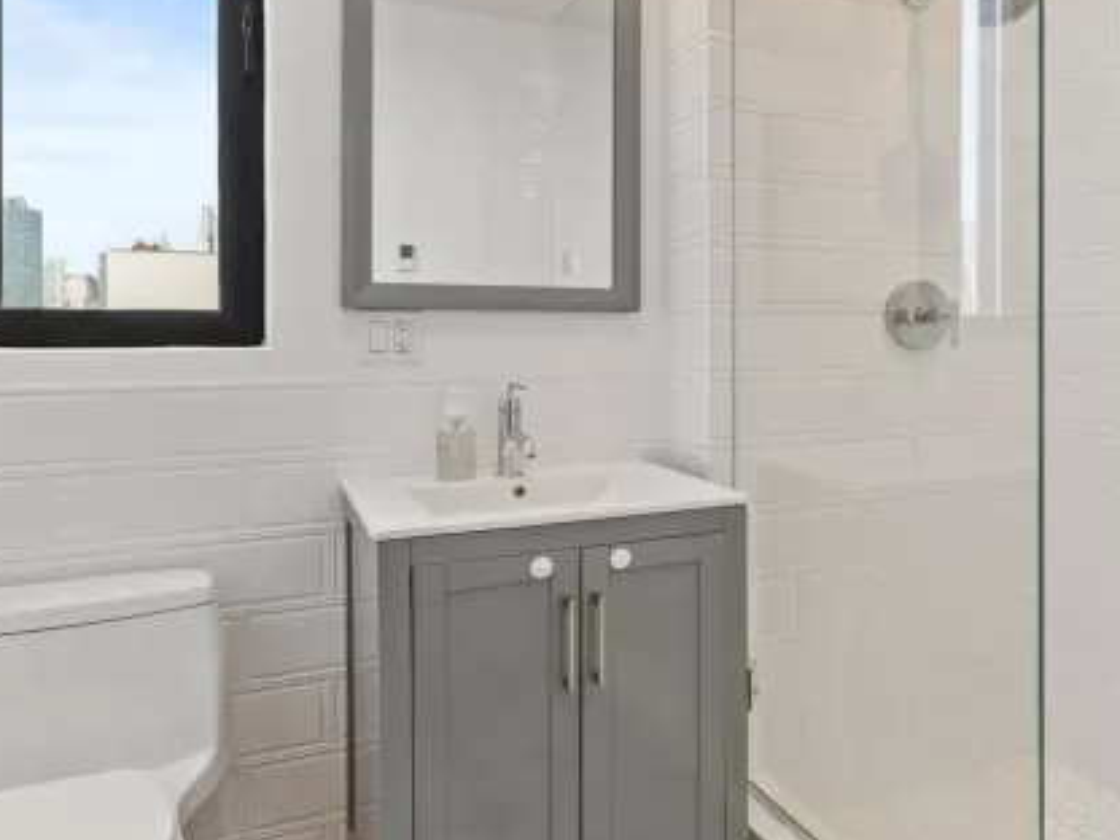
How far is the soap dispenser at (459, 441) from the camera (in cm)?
170.4
